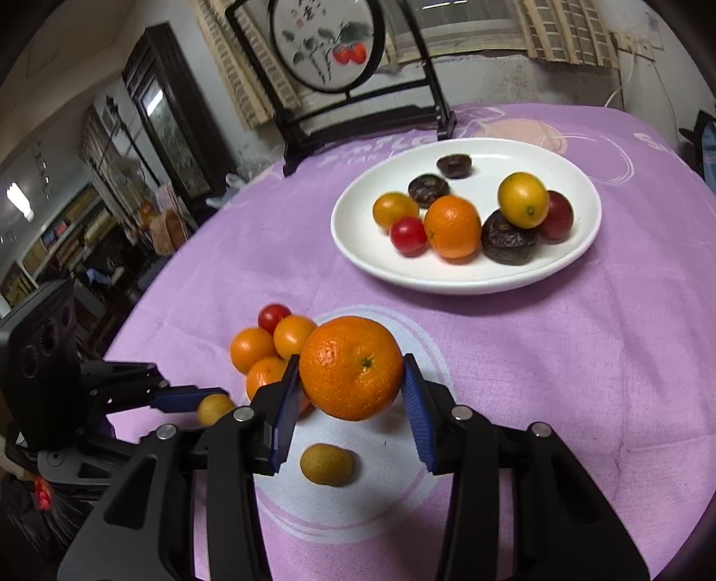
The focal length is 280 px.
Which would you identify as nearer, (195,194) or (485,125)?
(485,125)

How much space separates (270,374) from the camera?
15.6cm

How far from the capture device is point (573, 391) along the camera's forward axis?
0.108 metres

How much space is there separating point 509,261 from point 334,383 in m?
0.151

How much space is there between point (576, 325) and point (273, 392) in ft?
0.573

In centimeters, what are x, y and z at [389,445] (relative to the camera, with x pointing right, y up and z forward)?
(2.0, -8.6, 13.6)

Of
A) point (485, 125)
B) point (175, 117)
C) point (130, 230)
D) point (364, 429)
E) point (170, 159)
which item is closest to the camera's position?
point (364, 429)

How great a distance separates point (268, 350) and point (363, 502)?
123mm

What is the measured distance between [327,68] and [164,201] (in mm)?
1824

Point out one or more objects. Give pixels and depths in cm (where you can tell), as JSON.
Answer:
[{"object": "white plate", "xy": [466, 279]}, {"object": "dark wooden screen stand", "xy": [331, 58], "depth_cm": 37.5}]

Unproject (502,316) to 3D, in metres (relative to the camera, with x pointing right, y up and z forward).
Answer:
(0.097, -0.016, 0.163)

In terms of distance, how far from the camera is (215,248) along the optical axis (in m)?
0.410

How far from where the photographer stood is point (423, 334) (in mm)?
177

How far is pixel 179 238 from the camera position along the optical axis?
1630mm

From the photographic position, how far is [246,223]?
42.9 centimetres

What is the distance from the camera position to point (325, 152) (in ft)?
1.820

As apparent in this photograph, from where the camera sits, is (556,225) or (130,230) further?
(130,230)

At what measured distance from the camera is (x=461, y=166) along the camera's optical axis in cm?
27.2
